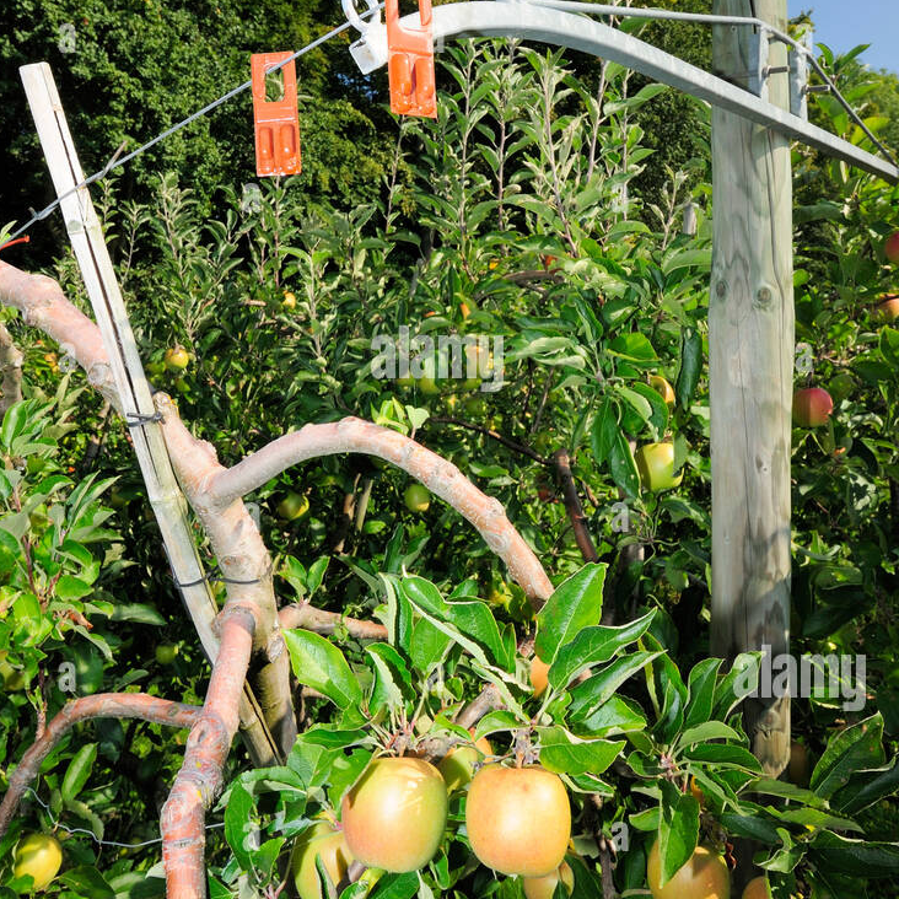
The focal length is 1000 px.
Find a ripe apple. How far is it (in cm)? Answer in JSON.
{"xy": [396, 813], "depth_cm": 70.0}
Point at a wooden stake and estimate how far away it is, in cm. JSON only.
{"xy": [751, 327], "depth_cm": 95.3}
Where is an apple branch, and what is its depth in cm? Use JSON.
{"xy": [192, 898], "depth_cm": 63.2}
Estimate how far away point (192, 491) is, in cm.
90.0
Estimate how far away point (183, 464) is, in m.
0.918
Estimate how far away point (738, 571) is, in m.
0.978
